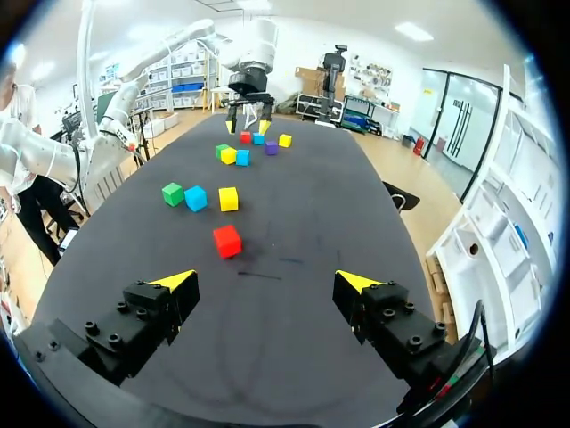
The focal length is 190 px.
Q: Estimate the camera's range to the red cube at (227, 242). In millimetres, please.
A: It's about 243 millimetres away.
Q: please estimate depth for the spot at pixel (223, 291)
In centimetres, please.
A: About 21.8 centimetres from the camera.
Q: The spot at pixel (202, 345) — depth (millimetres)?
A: I'd say 159 millimetres.
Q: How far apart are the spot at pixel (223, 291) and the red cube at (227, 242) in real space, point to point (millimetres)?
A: About 66 millimetres.
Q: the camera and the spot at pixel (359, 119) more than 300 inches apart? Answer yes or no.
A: no
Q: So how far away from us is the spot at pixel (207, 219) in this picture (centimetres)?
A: 30.9 centimetres from the camera.
